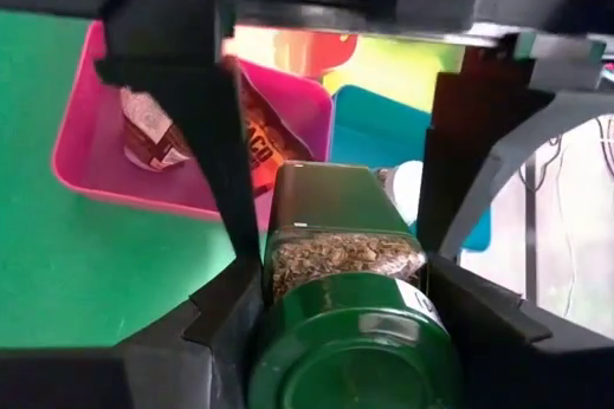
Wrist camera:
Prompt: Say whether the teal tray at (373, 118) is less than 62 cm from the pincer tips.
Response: yep

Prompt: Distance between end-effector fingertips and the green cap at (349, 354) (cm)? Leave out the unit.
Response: 3.8

